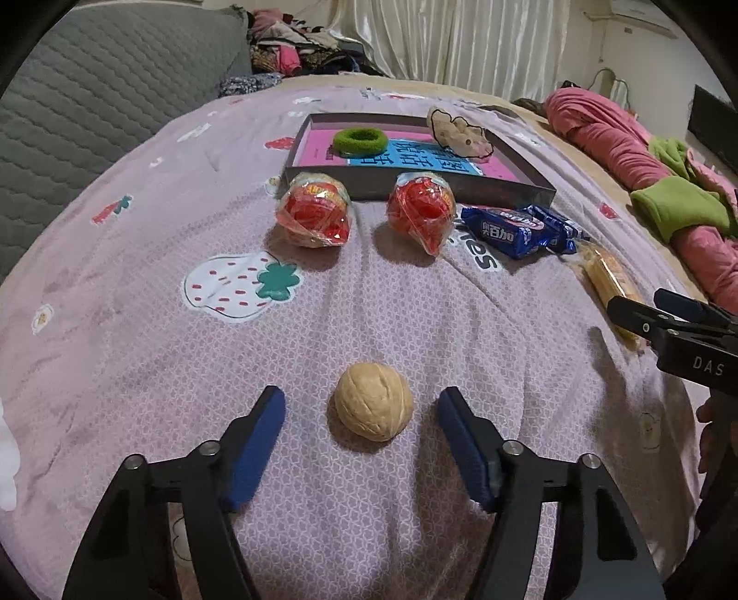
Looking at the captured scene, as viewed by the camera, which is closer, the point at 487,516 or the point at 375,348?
the point at 487,516

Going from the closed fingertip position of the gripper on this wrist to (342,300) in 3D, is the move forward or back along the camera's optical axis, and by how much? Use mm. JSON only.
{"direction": "forward", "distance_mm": 37}

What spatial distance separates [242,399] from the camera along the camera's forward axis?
0.122 metres

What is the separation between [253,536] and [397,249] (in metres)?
0.194

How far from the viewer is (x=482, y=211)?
8.20 inches

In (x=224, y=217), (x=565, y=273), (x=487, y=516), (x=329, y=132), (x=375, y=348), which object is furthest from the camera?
(x=329, y=132)

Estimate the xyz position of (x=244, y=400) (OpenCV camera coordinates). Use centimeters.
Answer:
(-5.6, 4.0, 12.2)

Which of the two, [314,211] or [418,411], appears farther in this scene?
[314,211]

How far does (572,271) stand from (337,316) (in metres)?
0.199

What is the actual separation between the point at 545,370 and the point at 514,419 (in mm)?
39

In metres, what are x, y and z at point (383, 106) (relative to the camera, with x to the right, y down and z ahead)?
(0.042, -0.450, 0.490)

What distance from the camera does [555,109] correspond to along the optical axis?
623 millimetres

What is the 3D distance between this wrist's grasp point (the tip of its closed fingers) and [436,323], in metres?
0.058

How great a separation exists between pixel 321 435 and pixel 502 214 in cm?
21.4

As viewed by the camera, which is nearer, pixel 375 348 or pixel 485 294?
pixel 375 348

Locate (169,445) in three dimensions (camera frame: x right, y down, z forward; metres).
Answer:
(-0.092, 0.061, 0.102)

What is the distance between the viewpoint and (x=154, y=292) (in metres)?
0.156

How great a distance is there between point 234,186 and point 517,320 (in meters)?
0.284

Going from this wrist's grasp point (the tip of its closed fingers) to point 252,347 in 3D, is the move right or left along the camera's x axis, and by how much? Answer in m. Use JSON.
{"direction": "left", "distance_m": 0.058}

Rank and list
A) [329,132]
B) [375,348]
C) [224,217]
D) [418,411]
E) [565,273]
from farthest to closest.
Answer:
[329,132]
[224,217]
[565,273]
[375,348]
[418,411]

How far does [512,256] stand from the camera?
19.7 cm

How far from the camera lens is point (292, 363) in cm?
13.7

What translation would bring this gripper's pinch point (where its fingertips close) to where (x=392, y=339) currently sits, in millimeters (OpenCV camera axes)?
(15, -23, 20)

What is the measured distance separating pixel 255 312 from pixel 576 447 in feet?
0.627

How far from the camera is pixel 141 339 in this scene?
0.441 ft

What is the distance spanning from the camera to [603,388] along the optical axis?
0.125m

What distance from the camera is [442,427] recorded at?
11.2 cm
